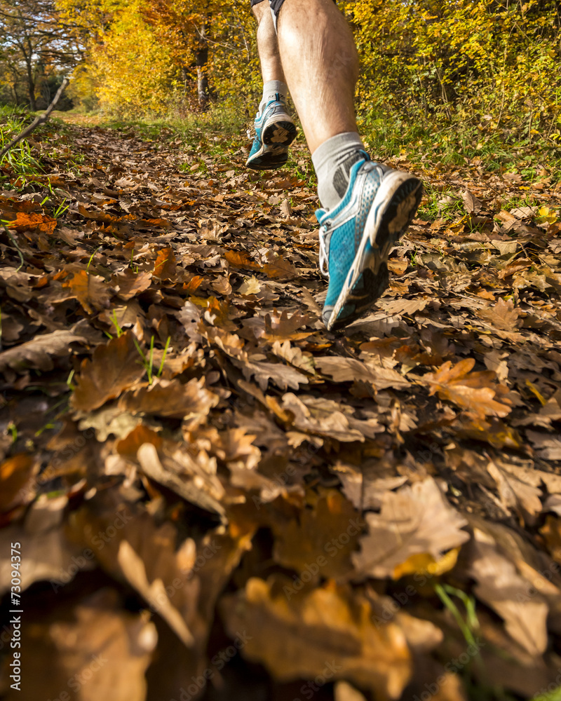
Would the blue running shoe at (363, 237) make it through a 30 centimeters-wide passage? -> yes
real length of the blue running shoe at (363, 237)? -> Around 27.1 centimeters long.
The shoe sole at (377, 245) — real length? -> About 26.6 centimeters.
